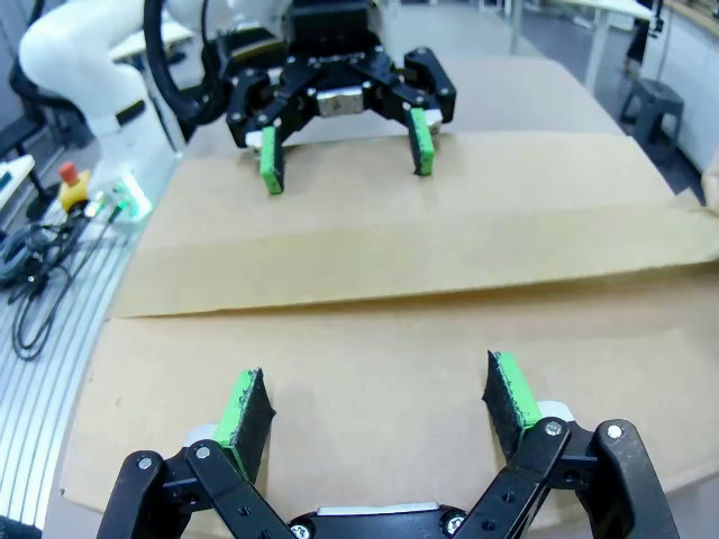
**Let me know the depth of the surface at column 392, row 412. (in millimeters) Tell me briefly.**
In this image, the depth of the surface at column 392, row 412 is roughly 148 mm.

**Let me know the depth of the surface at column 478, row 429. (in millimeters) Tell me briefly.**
In this image, the depth of the surface at column 478, row 429 is roughly 140 mm.

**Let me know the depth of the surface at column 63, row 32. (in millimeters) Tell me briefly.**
In this image, the depth of the surface at column 63, row 32 is roughly 339 mm.

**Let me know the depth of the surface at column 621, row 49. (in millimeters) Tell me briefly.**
In this image, the depth of the surface at column 621, row 49 is roughly 2798 mm.

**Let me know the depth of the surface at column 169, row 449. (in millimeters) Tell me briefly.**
In this image, the depth of the surface at column 169, row 449 is roughly 143 mm.

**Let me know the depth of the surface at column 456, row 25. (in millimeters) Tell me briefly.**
In this image, the depth of the surface at column 456, row 25 is roughly 2842 mm.

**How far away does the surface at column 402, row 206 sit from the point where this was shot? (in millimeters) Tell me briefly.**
The surface at column 402, row 206 appears at a camera distance of 226 mm.

